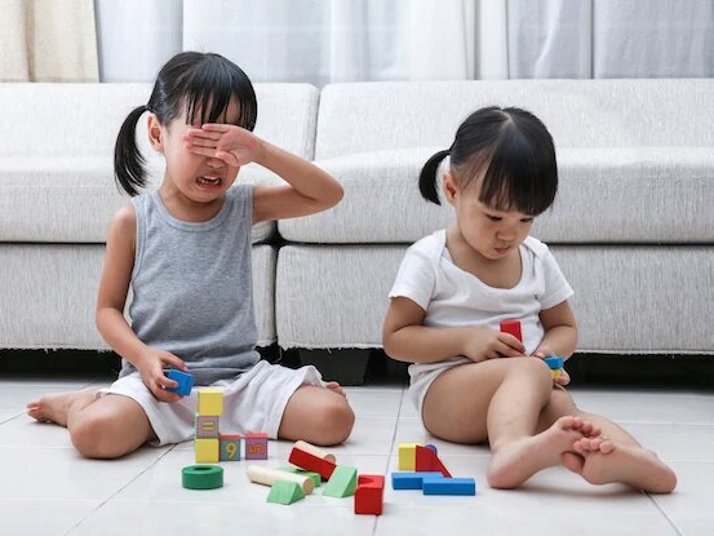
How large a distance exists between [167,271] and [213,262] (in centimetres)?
7

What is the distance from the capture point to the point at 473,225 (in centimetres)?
151

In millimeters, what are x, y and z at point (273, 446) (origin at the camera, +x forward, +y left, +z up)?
(1551, 119, -253)

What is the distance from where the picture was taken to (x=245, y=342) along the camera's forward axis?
1651 mm

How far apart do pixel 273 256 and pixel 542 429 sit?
0.75m

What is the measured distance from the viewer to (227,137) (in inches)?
58.7

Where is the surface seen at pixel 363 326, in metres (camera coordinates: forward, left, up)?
(2.03, -0.01, -0.11)

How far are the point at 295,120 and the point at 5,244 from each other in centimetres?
83

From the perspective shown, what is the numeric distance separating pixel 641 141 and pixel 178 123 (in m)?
1.36

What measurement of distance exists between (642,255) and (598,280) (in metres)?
0.09

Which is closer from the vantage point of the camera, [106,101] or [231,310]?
[231,310]

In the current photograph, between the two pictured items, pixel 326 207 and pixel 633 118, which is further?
pixel 633 118

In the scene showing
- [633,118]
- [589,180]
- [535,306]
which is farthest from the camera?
[633,118]

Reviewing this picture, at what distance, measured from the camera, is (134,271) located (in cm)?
163

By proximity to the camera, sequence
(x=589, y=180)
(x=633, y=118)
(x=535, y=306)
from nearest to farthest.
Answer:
1. (x=535, y=306)
2. (x=589, y=180)
3. (x=633, y=118)

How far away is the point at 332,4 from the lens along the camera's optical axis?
2945 mm

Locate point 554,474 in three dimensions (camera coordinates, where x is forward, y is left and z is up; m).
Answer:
(1.35, -0.24, -0.25)

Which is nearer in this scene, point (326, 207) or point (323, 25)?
point (326, 207)

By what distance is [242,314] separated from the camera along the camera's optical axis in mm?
1654

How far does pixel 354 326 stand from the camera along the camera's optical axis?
2031 millimetres

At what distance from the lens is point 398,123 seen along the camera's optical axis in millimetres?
2604

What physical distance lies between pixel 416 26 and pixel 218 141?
1530mm

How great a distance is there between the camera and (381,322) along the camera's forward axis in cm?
202
